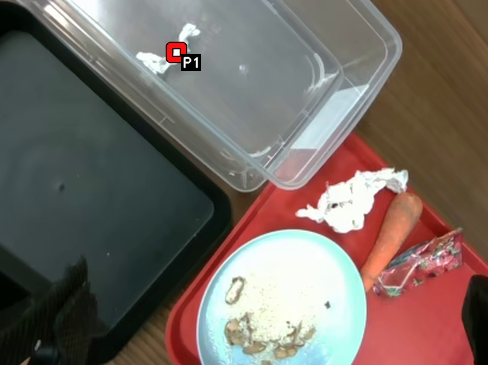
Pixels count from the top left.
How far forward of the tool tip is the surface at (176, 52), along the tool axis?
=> Around 32.1 centimeters forward.
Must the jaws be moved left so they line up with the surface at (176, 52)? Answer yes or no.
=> yes
